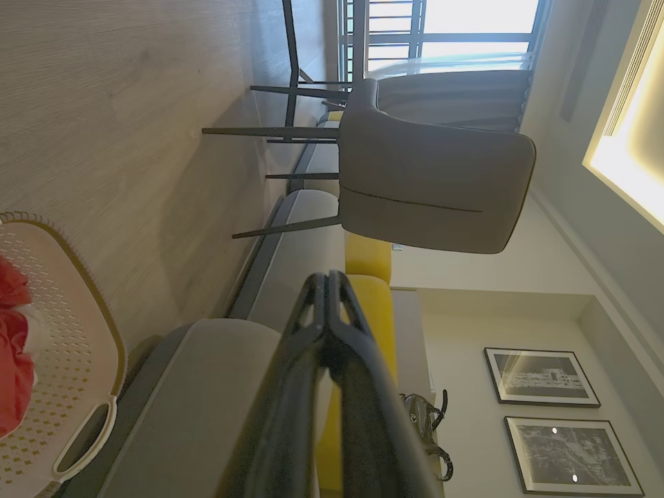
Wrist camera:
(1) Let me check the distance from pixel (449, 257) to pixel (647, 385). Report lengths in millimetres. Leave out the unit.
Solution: 1494
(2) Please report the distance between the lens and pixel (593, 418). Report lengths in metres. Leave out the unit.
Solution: 2.105
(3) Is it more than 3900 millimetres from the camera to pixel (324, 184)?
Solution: No
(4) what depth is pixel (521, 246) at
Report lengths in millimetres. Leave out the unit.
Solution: 2990
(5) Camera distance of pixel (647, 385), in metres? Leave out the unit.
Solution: 1.955
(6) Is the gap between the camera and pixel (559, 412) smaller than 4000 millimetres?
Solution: Yes
